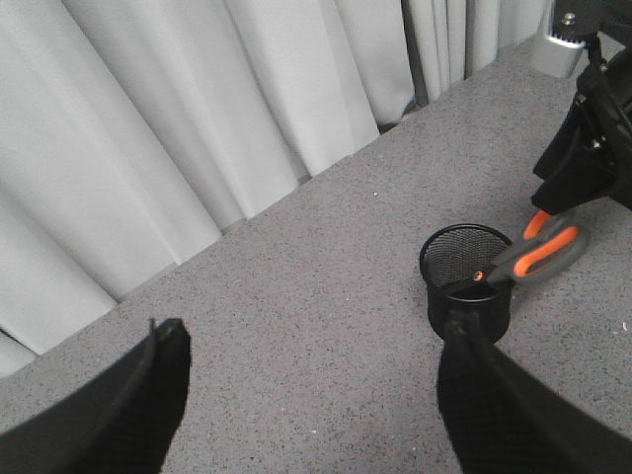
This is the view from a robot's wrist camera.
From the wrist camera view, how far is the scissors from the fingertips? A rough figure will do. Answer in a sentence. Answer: The scissors sits 34 centimeters from the gripper's fingertips.
